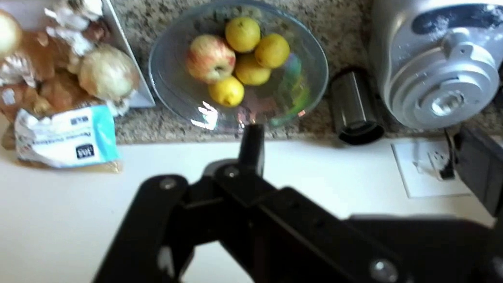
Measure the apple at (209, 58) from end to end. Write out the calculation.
True span ≈ 8.3 cm
Opposite edges: (188, 50), (234, 68)
Apparent span = √((234 - 188)² + (68 - 50)²) = 49 px
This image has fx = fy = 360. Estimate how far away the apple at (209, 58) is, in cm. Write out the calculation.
Depth = focal length · true span / apparent span = 360 · 8.3 / 49 = 61.0 cm
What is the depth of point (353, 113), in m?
0.666
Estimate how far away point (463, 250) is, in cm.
8.5
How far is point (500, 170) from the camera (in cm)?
12.7
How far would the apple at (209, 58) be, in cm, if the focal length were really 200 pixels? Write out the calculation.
Depth = focal length · true span / apparent span = 200 · 8.3 / 49 = 33.9 cm
